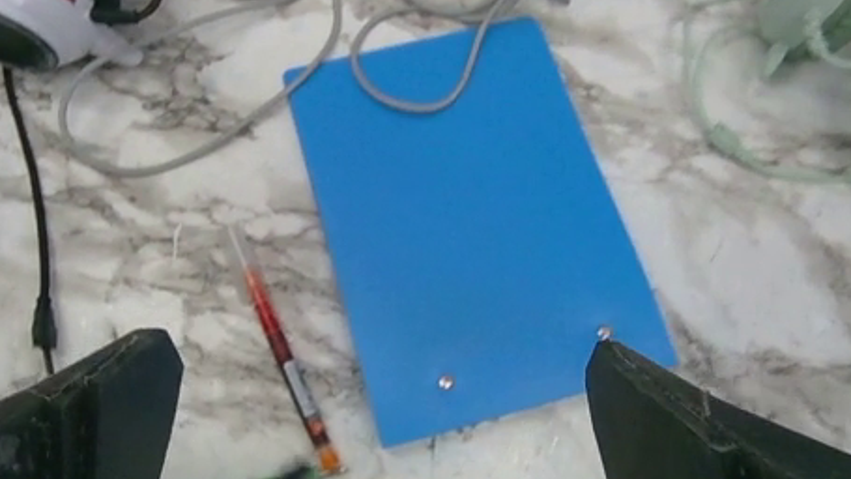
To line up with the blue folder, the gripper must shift right.
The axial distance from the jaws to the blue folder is 20 cm.
